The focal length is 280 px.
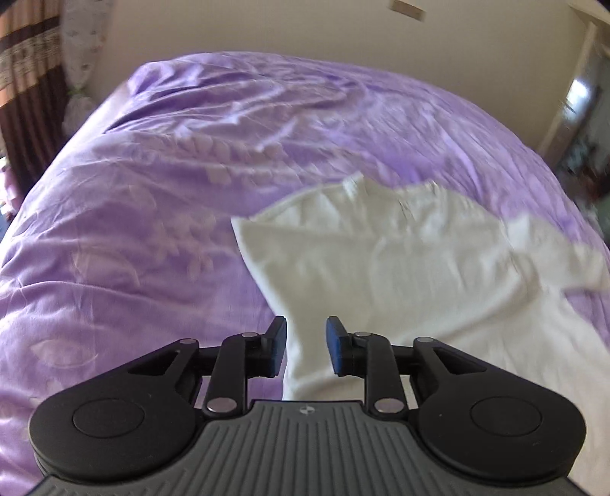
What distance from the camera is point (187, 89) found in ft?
1.677

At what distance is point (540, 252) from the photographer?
400mm

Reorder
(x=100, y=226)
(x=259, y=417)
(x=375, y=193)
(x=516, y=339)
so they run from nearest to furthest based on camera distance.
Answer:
(x=259, y=417)
(x=100, y=226)
(x=516, y=339)
(x=375, y=193)

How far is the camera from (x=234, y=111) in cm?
48.2

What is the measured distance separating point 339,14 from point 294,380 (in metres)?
1.880

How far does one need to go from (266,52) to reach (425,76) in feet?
3.645

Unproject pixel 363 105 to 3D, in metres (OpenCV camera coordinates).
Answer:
(0.161, -0.418, 0.704)

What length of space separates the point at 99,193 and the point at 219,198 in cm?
15.5

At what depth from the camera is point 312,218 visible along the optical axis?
14.09 inches

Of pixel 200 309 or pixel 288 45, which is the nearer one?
pixel 200 309

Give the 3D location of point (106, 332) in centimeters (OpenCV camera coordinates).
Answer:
(-16.5, 6.4, 18.7)

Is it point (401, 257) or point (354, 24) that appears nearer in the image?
point (401, 257)

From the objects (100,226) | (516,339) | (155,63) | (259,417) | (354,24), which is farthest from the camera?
(354,24)

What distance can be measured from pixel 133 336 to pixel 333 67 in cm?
105.0

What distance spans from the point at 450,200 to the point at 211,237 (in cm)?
39.9

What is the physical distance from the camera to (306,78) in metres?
0.744

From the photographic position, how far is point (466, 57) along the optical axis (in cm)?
145.9

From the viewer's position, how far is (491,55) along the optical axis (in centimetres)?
141.8

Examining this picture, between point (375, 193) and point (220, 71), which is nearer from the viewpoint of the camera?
point (375, 193)

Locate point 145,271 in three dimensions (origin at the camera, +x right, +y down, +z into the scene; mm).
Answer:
(-160, 16, 251)

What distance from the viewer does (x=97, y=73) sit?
1.154 metres

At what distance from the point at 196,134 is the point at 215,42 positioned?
145.4 cm

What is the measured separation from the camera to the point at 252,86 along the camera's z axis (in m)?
0.566
